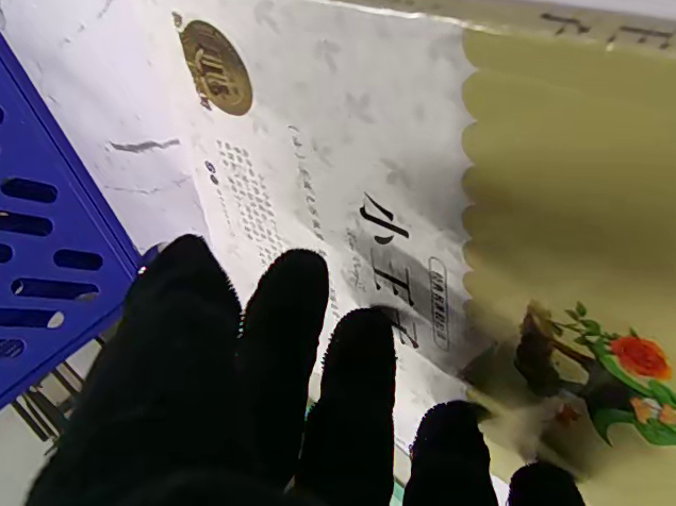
**Could you estimate how far the cover at [647, 187] is from the camera in inches?**
3.4 in

**What depth would a depth sensor at the camera report for the surface at [184, 47] in inches?**
6.0 in

**How much distance separates the camera from the surface at [362, 30] in inches?**
4.2 in

